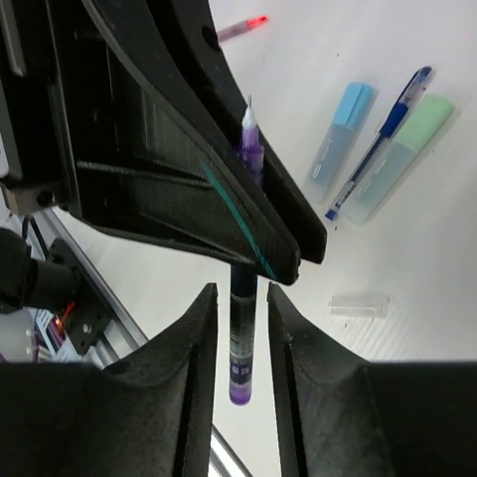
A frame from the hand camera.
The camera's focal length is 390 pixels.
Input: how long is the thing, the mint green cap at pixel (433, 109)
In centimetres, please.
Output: 5.1
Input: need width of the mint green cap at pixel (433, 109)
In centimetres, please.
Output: 2.6
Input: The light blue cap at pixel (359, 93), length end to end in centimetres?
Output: 4.3
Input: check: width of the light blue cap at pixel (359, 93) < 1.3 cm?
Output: No
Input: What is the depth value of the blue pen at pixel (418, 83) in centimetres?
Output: 32.5
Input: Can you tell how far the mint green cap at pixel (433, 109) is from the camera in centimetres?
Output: 31.0
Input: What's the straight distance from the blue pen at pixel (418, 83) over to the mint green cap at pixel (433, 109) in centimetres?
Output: 3.2
